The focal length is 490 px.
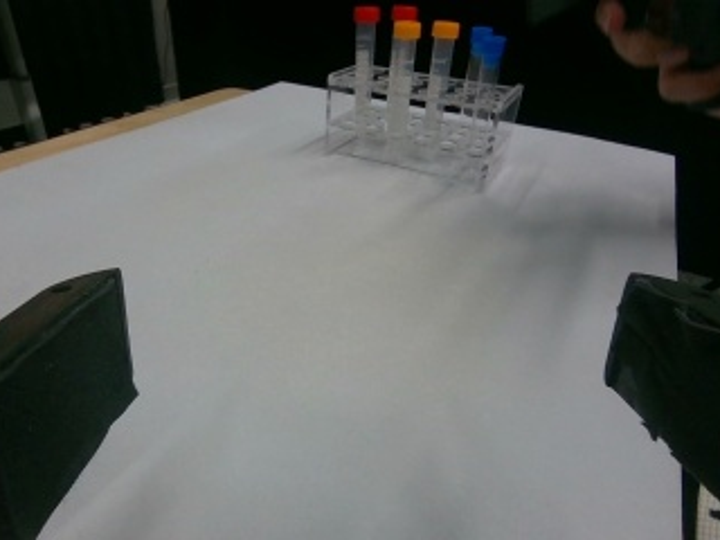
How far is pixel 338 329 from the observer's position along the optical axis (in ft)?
0.838

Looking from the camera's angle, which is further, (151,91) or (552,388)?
(151,91)

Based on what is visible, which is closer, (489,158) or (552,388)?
(552,388)

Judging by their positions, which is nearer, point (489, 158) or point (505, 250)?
point (505, 250)

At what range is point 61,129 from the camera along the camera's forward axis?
2.113 m

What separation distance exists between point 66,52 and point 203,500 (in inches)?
96.00

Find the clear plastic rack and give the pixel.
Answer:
(419, 124)

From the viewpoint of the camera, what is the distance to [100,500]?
164mm

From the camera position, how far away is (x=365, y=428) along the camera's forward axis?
203 mm

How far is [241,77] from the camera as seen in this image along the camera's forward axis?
1.406 metres

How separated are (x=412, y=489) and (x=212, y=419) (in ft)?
0.278

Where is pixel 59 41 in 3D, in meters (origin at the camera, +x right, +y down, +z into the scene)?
(-1.284, -0.979, 1.972)

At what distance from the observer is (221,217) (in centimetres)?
35.1

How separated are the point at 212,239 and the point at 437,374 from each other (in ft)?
0.581

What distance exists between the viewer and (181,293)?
0.270 metres

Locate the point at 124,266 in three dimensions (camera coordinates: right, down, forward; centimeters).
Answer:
(-14.4, -0.2, 28.8)

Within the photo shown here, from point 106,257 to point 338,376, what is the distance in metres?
0.174

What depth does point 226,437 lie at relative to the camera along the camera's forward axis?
19.2 cm
